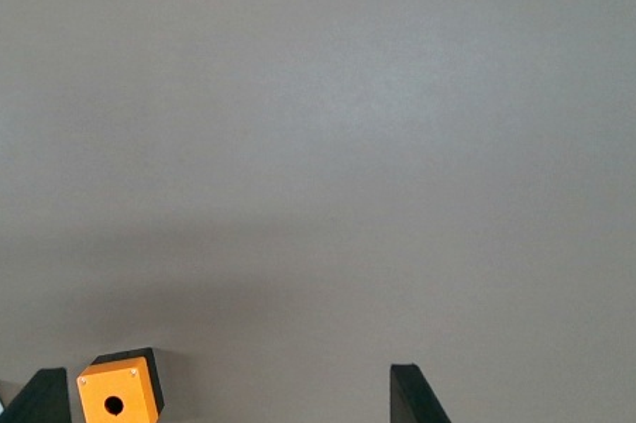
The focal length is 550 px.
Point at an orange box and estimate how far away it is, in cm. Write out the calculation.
Pixel: (119, 387)
Edges: (82, 403), (160, 388)
Apparent size = sqrt((160 - 82)**2 + (403 - 388)**2) = 79 px
Real size ~ 8.7 cm
Depth = focal length * real size / apparent size = 550 * 8.7 / 79 = 60.6 cm
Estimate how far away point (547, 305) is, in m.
0.626
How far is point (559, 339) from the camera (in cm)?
62.8
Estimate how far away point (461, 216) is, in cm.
62.6
